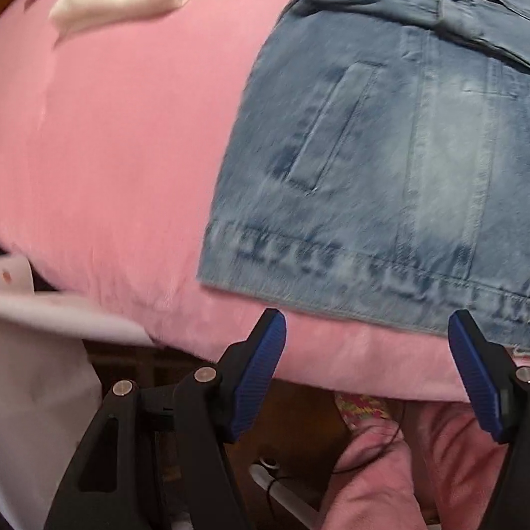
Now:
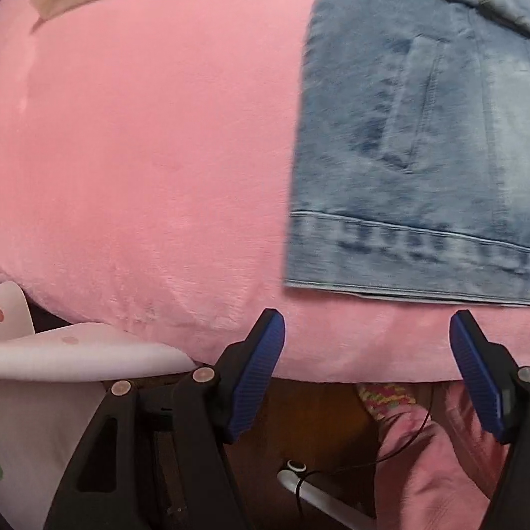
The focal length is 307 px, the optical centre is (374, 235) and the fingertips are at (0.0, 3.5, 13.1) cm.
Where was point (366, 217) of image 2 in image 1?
[265, 231]
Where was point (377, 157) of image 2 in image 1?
[286, 179]
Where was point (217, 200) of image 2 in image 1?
[162, 208]
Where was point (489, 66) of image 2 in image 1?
[427, 88]
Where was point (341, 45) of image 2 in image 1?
[276, 77]
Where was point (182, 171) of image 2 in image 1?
[140, 183]
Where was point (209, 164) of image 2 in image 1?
[159, 180]
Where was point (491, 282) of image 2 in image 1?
[382, 304]
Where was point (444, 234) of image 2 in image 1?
[336, 252]
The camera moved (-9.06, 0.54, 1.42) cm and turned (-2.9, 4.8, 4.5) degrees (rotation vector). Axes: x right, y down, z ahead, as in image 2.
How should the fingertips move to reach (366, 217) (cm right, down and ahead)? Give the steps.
In image 1: (265, 231)
Lens distortion: small
Corrected for the turn = (265, 231) rotated by (2.9, -4.8, -4.5) degrees = (234, 225)
Disparity in x = 234 − 366 = -132 px
Pixels from centre = 234 − 374 = -140 px
Depth = (focal length × move right − pixels from centre × move ahead) / disparity = (307 × (-9.06) − (-140) × 1.42) / (-132) = (-2781.42 − (-198.8)) / (-132) = -2582.62 / (-132) = 19.6 cm
Right of the camera = (x − centre x) × depth / focal length = (366 − 374) × 19.6 / 307 = -0.5 cm
Down from the camera = (y − centre y) × depth / focal length = (217 − 235) × 19.6 / 307 = -1.1 cm
Offset = (right, down, depth) − fingertips = (-0.5, -1.1, 19.6) − (0.0, 3.5, 13.1) = (-0.5, -4.6, 6.5) cm
Between the fingers? no
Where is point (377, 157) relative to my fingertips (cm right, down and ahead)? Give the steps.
In image 1: (286, 179)
Lens distortion: small
Corrected for the turn = (286, 179) rotated by (2.9, -4.8, -4.5) degrees = (251, 169)
Disparity in x = 251 − 377 = -126 px
Pixels from centre = 251 − 374 = -123 px
Depth = (focal length × move right − pixels from centre × move ahead) / disparity = (307 × (-9.06) − (-123) × 1.42) / (-126) = (-2781.42 − (-174.66)) / (-126) = -2606.76 / (-126) = 20.7 cm
Right of the camera ≈ 0.2 cm
Down from the camera ≈ -5.4 cm
Offset = (right, down, depth) − fingertips = (0.2, -5.4, 20.7) − (0.0, 3.5, 13.1) = (0.2, -8.9, 7.6) cm
Between the fingers? no
